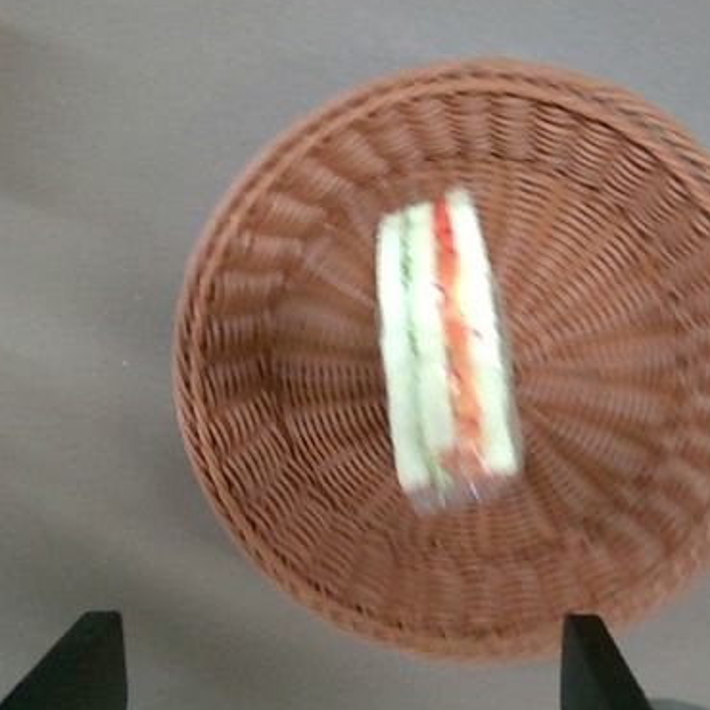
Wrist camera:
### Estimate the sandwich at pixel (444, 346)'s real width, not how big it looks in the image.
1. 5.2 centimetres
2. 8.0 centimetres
1.

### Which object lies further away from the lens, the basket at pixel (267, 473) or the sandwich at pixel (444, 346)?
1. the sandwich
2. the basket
2.

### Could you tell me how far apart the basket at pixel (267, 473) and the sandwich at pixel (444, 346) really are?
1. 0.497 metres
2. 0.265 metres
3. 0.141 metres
3.

